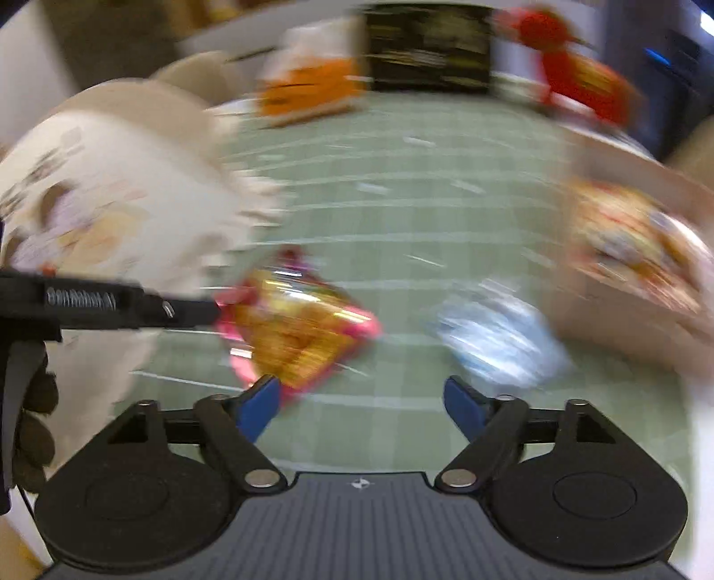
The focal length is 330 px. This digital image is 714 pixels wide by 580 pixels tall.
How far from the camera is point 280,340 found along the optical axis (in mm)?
217

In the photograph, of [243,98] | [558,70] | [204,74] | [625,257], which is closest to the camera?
[625,257]

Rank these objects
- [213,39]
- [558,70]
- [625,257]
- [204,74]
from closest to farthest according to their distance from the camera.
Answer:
[625,257], [558,70], [204,74], [213,39]

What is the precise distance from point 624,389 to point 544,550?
8.33 inches

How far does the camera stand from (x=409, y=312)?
0.781 ft

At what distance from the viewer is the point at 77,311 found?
9.2 centimetres

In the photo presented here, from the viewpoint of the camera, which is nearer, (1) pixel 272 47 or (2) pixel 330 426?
(2) pixel 330 426

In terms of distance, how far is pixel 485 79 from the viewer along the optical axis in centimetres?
41.0

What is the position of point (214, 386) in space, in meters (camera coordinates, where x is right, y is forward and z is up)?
(-0.109, 0.226, -0.063)

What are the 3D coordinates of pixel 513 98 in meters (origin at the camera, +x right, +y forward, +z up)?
(0.246, 0.419, 0.327)

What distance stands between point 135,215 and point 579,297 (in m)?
0.362

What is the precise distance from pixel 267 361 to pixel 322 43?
45.9 cm

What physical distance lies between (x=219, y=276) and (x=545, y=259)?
11.34 inches

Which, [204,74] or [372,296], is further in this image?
[204,74]

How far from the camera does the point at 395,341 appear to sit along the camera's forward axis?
227mm

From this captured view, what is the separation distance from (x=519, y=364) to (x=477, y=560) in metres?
0.189

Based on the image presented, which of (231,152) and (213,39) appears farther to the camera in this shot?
(213,39)

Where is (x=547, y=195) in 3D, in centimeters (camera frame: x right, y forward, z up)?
(19.0, 28.6, 10.8)

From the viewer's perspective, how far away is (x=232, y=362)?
0.772 ft

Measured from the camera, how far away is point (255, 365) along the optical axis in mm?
218

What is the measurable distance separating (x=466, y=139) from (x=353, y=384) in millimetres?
318

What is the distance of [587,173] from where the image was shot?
0.840 feet

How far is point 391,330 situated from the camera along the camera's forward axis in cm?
23.2
